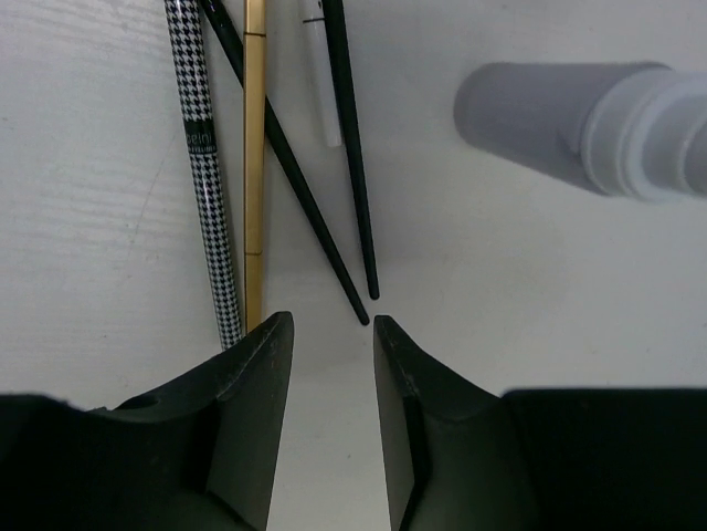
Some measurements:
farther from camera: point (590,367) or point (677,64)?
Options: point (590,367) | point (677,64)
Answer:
point (590,367)
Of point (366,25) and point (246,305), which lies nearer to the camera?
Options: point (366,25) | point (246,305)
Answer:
point (366,25)
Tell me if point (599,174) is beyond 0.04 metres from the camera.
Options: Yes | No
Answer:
Yes
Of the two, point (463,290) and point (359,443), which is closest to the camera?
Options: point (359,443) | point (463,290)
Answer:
point (463,290)
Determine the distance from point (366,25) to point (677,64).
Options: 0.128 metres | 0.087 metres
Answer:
0.128 metres
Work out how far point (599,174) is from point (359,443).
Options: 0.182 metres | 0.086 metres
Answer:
0.182 metres
